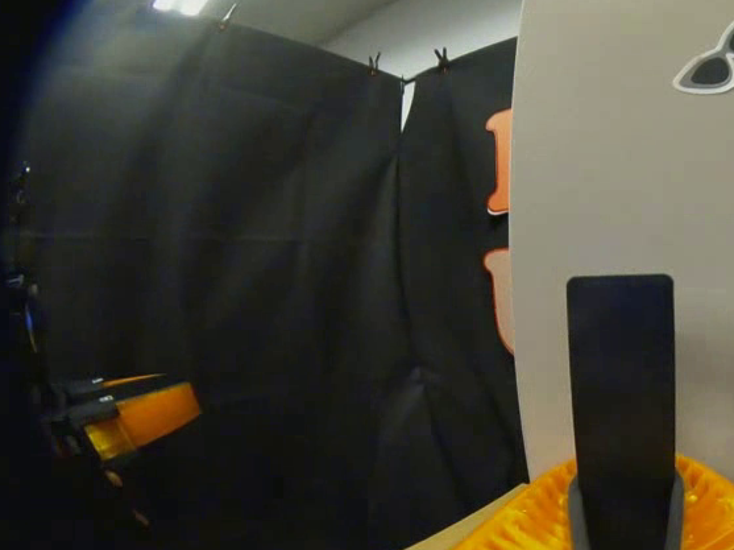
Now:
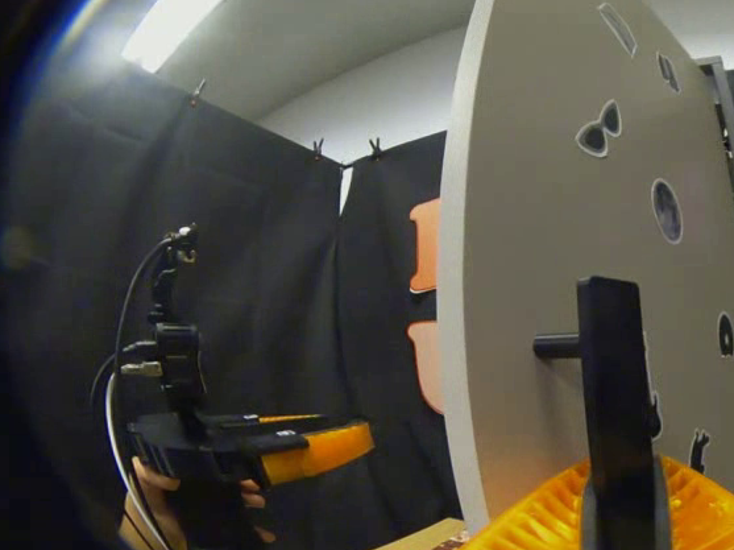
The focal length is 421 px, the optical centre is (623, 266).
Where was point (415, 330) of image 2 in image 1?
[493, 259]
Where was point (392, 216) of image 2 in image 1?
[464, 129]
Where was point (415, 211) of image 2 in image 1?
[492, 121]
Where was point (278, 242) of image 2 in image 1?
[333, 163]
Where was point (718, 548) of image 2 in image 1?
on the gripper
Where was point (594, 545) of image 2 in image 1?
on the gripper
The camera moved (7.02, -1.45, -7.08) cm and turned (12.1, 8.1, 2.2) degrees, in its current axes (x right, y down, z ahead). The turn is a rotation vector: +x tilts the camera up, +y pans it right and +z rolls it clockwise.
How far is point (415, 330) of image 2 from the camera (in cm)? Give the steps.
Same point in image 1: (493, 259)
Lens distortion: too large to triangulate
Depth by eye ≈ 84.2 cm
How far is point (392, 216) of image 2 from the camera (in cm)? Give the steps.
Same point in image 1: (464, 129)
Lens distortion: too large to triangulate
Depth by eye ≈ 94.5 cm
